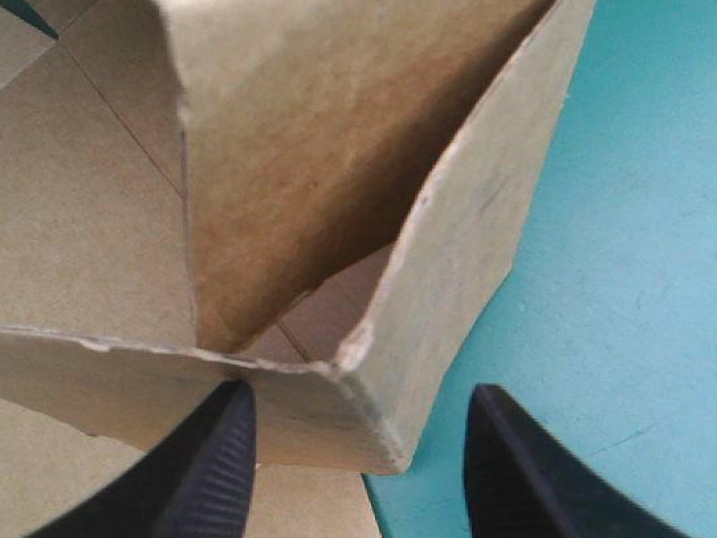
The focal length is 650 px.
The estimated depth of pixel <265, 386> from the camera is 122mm.
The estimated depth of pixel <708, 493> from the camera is 258mm.
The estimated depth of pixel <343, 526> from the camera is 280mm.
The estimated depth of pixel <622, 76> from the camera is 303mm.
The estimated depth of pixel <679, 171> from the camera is 289mm.
